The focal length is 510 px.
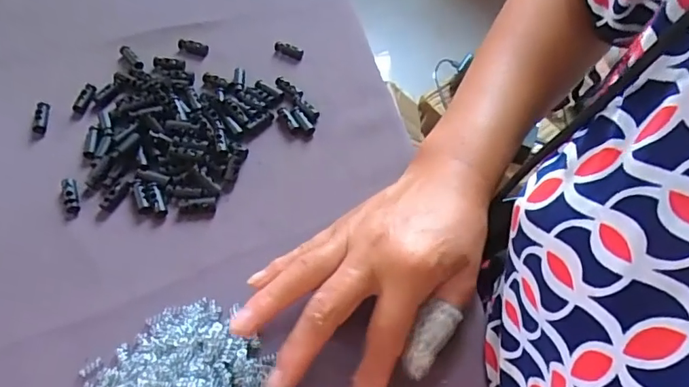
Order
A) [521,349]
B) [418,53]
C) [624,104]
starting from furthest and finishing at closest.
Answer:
[418,53], [521,349], [624,104]

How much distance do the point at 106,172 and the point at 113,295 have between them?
8.9 cm

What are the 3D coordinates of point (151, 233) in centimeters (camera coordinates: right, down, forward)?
(-12.9, 2.7, 34.2)

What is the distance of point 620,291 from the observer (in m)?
0.20

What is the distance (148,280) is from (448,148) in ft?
0.68

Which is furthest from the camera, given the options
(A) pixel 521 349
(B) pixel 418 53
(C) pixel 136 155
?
(B) pixel 418 53

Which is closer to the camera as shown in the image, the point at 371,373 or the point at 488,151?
the point at 371,373

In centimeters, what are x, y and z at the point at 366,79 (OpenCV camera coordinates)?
(1.8, -9.6, 42.8)

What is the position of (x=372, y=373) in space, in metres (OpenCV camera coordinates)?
(0.015, 0.098, 0.279)

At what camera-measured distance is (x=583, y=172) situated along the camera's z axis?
0.740 ft

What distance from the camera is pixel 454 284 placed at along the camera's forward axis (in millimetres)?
290

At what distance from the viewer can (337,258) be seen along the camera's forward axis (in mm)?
281

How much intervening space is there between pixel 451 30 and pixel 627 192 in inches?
55.59

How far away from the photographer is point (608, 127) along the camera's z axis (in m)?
0.22

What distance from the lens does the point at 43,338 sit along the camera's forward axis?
29.7 centimetres

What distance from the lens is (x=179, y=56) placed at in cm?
43.1

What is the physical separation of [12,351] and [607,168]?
12.79 inches

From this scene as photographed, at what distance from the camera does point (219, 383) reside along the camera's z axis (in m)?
0.28

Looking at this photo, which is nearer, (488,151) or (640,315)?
(640,315)

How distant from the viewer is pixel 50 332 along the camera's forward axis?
11.79 inches

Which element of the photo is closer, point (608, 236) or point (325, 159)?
point (608, 236)

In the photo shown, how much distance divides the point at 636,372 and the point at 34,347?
305 millimetres

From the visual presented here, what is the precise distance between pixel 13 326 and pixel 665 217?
33.7cm
